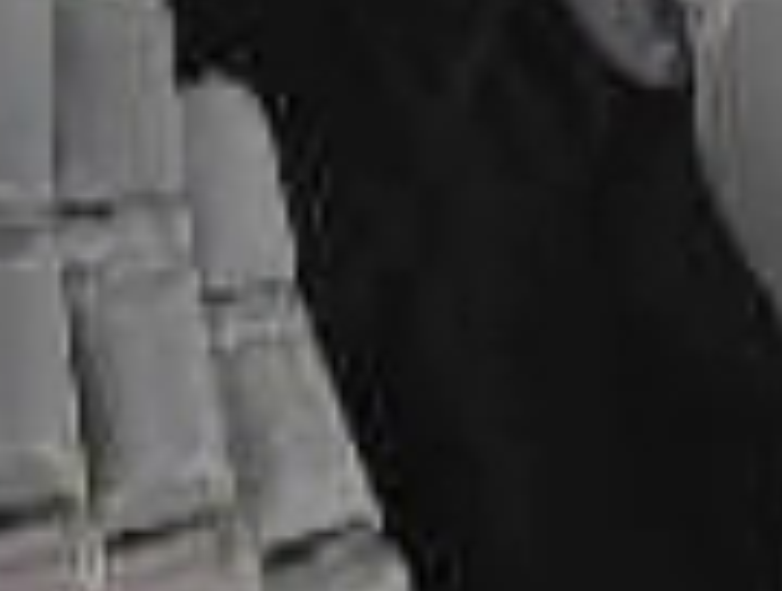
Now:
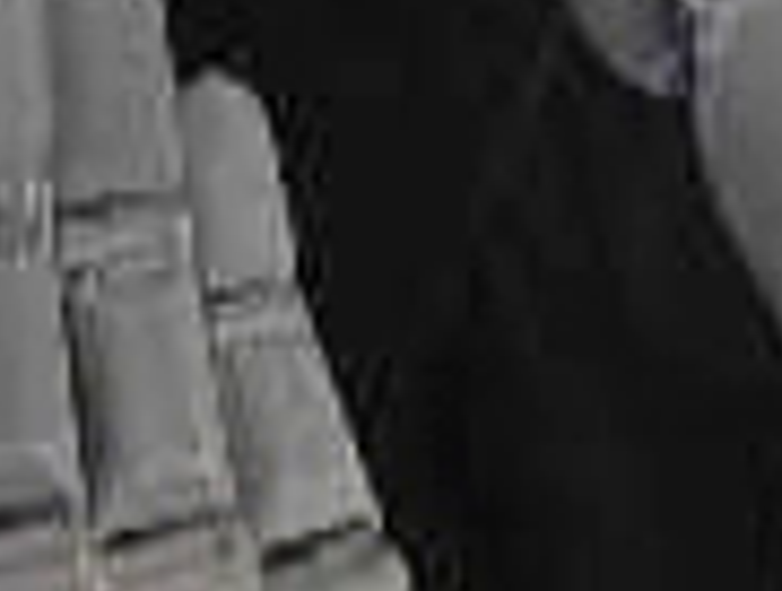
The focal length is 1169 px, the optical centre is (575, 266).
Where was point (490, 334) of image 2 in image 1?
[415, 318]
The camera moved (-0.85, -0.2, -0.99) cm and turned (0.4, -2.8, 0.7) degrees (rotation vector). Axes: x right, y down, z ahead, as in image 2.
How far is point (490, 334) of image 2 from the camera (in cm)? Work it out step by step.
Match in image 1: (415, 318)
Lens distortion: too large to triangulate
Estimated depth: about 61.4 cm
